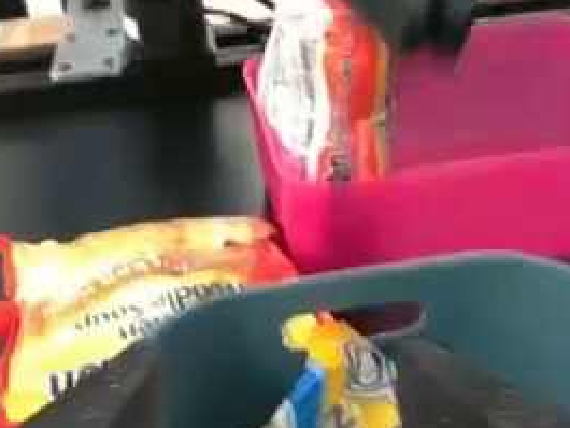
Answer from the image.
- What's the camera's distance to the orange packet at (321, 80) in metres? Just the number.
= 0.281
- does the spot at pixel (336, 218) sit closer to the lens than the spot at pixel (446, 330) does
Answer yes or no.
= no
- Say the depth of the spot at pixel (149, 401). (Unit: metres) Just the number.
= 0.089
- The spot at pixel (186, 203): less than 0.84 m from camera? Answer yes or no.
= yes
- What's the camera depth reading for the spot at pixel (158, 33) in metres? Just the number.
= 0.475
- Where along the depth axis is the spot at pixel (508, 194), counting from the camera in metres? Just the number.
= 0.301
